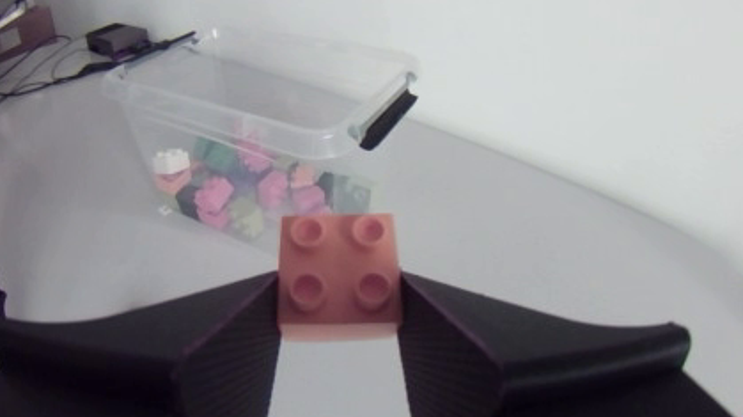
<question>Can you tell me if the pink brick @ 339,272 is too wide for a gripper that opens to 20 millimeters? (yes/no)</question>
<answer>Yes.</answer>
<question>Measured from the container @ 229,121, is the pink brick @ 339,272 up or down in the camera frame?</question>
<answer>down</answer>
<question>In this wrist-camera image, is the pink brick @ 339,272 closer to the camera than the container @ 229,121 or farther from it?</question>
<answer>closer</answer>
